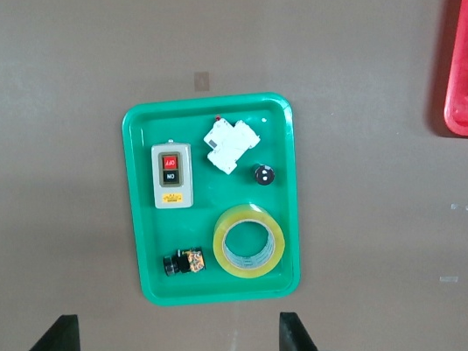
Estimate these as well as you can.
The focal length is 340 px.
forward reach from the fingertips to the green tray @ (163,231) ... 16.0 inches.
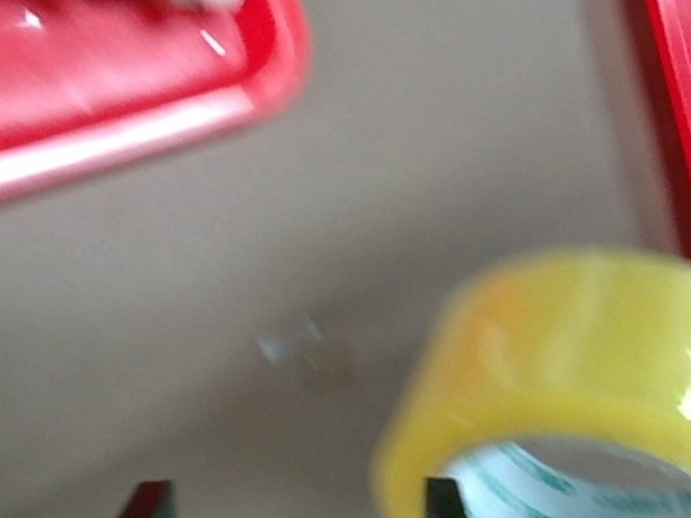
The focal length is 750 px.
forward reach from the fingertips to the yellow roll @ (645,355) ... 2.0 inches.
